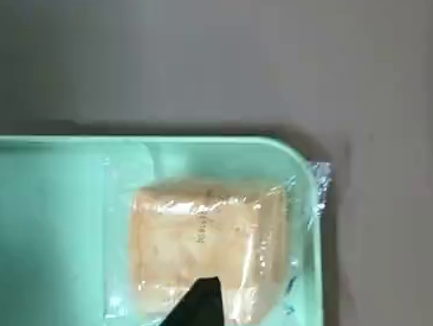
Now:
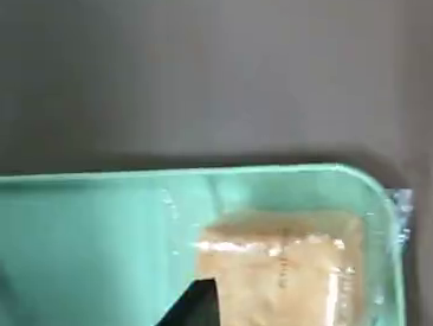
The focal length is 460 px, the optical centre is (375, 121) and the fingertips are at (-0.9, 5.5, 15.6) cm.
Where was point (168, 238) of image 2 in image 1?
[104, 197]
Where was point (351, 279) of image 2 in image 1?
[270, 240]
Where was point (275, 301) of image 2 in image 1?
[196, 255]
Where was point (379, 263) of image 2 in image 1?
[297, 228]
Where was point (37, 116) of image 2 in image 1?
out of view
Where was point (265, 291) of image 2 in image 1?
[188, 245]
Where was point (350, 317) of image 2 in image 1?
[269, 275]
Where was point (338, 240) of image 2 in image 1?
[256, 201]
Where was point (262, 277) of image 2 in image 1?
[185, 233]
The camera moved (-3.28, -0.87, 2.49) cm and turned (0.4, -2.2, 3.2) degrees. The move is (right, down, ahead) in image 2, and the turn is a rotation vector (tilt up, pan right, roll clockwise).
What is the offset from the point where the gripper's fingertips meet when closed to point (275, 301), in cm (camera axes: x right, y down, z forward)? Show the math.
In image 1: (196, 255)
Lens distortion: small
Without the rotation = (196, 255) rotated by (-0.4, 2.2, -3.2) degrees = (223, 266)
Disparity in x = 223 - 275 = -52 px
Pixels from centre = 223 - 375 = -152 px
Depth = (focal length * move right - pixels from centre * move ahead) / disparity = (460 * (-3.28) - (-152) * 2.49) / (-52) = (-1508.8 - (-378.48)) / (-52) = -1130.32 / (-52) = 21.7 cm
Right of the camera = (x - centre x) * depth / focal length = (275 - 375) * 21.7 / 460 = -4.7 cm
Down from the camera = (y - centre y) * depth / focal length = (301 - 121) * 21.7 / 460 = 8.5 cm
Offset = (right, down, depth) - fingertips = (-4.7, 8.5, 21.7) - (-0.9, 5.5, 15.6) = (-3.8, 3.0, 6.1) cm
Between the fingers? no
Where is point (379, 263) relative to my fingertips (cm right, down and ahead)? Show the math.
In image 1: (297, 228)
Lens distortion: small
Without the rotation = (297, 228) rotated by (-0.4, 2.2, -3.2) degrees = (321, 234)
Disparity in x = 321 - 379 = -58 px
Pixels from centre = 321 - 375 = -54 px
Depth = (focal length * move right - pixels from centre * move ahead) / disparity = (460 * (-3.28) - (-54) * 2.49) / (-58) = (-1508.8 - (-134.46)) / (-58) = -1374.34 / (-58) = 23.7 cm
Right of the camera = (x - centre x) * depth / focal length = (379 - 375) * 23.7 / 460 = 0.2 cm
Down from the camera = (y - centre y) * depth / focal length = (263 - 121) * 23.7 / 460 = 7.3 cm
Offset = (right, down, depth) - fingertips = (0.2, 7.3, 23.7) - (-0.9, 5.5, 15.6) = (1.1, 1.8, 8.1) cm
Between the fingers? no
